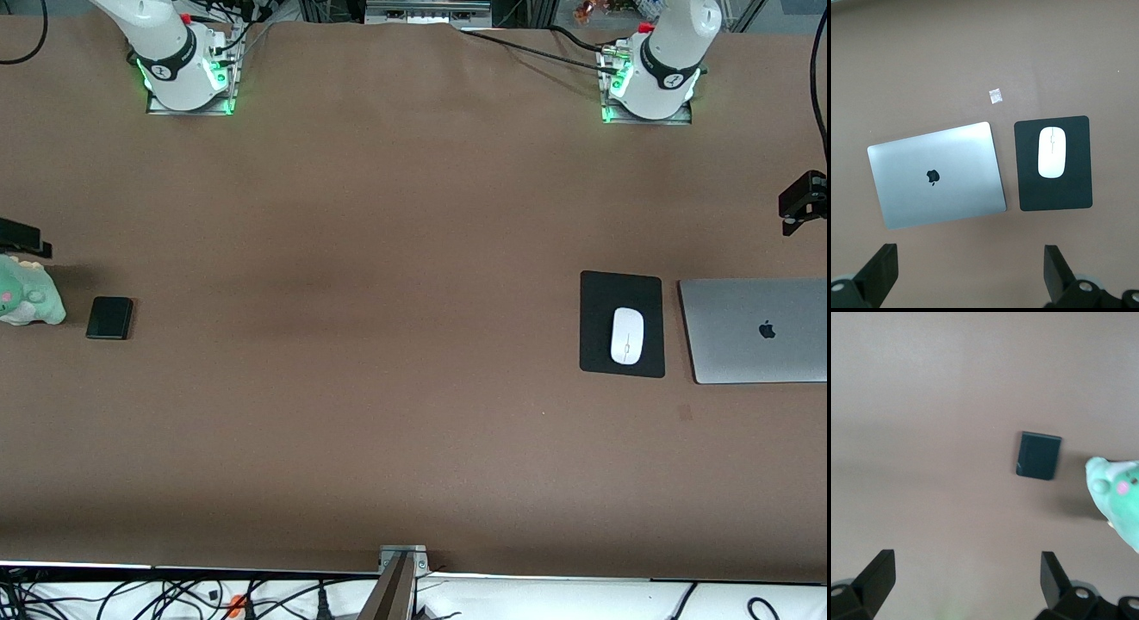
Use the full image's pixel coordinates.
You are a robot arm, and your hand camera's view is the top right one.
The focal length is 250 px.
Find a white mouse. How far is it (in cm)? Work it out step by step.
Location: (1053, 151)
Edge pixels: (1052, 127), (1052, 177)
Size in pixels = 177 − 127 = 50 px
True size ≈ 11.4 cm
Depth = focal length × true size ÷ size in pixels = 250 × 11.4 ÷ 50 = 57.0 cm
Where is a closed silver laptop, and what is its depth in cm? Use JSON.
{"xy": [937, 174], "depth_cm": 57.8}
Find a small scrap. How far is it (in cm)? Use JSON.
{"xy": [996, 96], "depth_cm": 55.8}
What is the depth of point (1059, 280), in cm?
11.6
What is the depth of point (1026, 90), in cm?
54.9
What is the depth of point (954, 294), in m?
0.621
